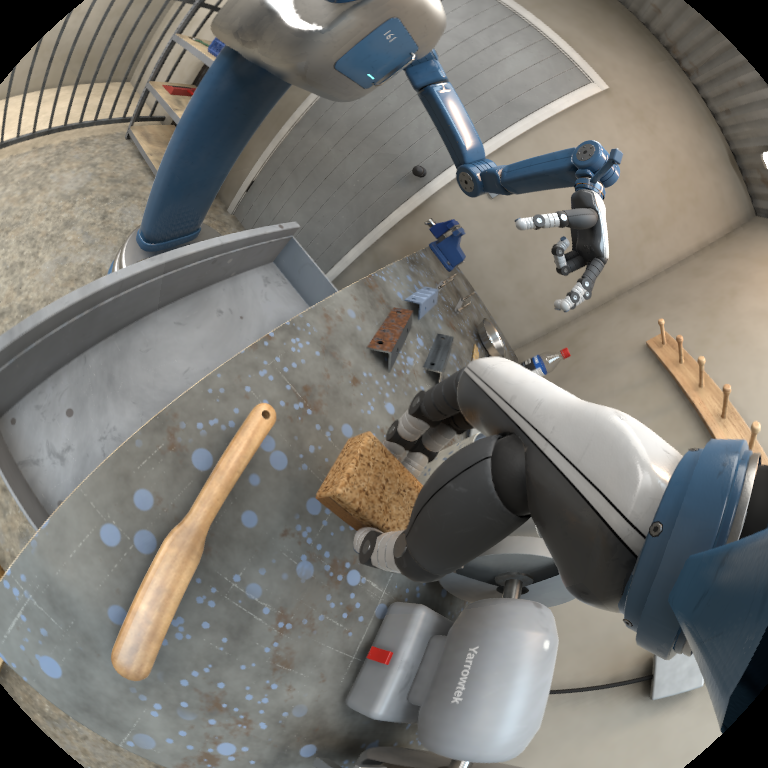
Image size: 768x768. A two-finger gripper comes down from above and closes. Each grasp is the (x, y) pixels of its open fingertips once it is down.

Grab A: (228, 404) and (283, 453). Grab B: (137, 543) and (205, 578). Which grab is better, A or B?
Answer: B

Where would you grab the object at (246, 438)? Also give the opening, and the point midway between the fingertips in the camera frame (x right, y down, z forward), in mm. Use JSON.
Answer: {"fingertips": [[159, 515], [211, 550]], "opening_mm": 51, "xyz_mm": [-156, 118, 173]}

